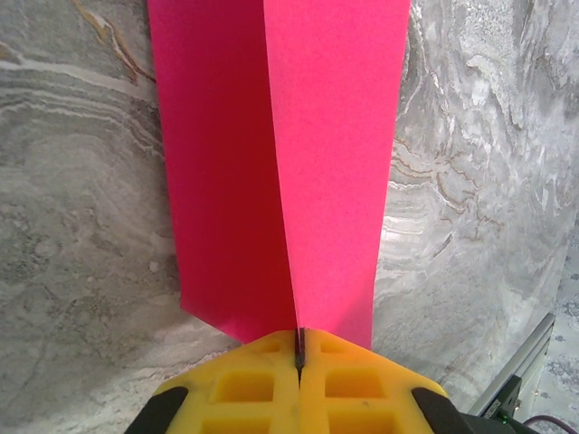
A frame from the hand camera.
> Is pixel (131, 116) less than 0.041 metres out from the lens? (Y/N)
N
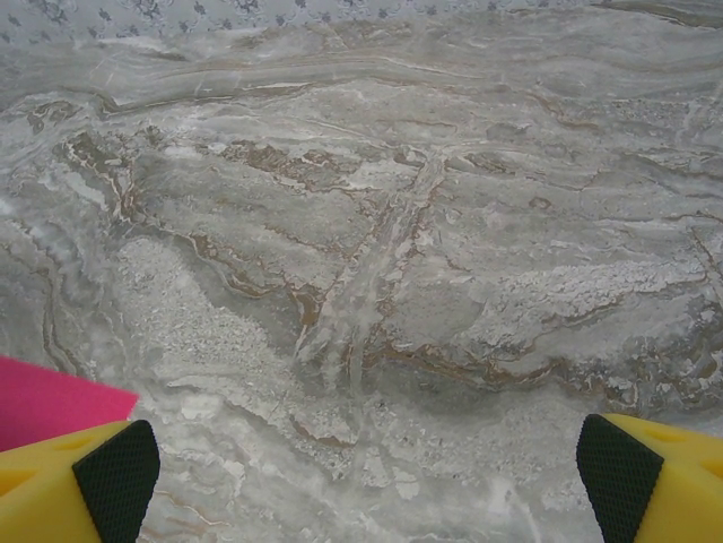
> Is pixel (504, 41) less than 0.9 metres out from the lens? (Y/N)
Y
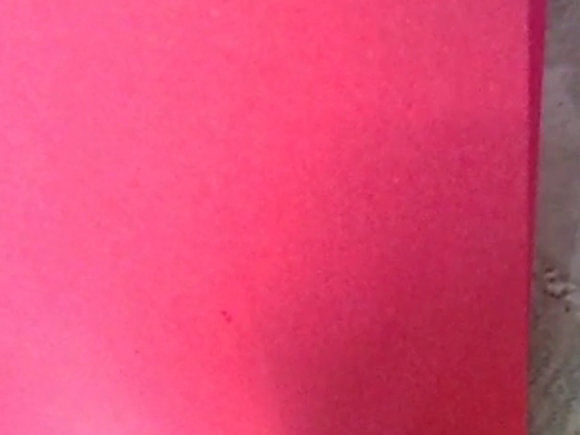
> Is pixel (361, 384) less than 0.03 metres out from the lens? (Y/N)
N
